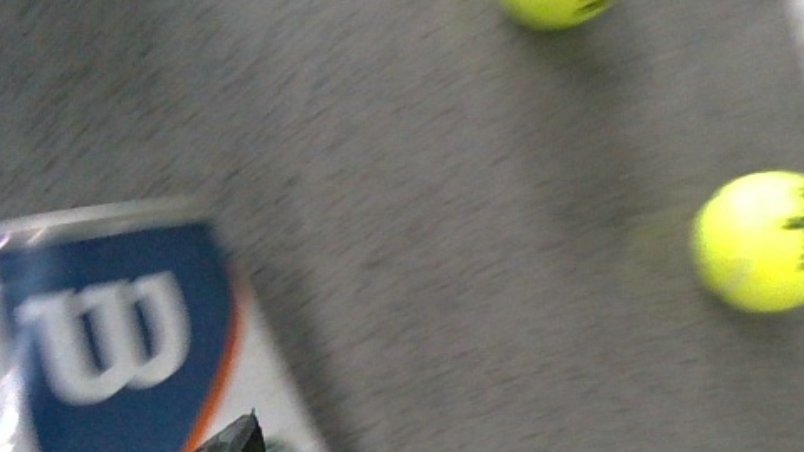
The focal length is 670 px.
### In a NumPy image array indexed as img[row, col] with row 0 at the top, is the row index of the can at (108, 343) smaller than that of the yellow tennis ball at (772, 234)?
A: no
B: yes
A

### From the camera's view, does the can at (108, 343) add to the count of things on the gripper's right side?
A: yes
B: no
B

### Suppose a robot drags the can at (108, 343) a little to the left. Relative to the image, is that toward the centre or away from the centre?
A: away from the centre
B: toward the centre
A

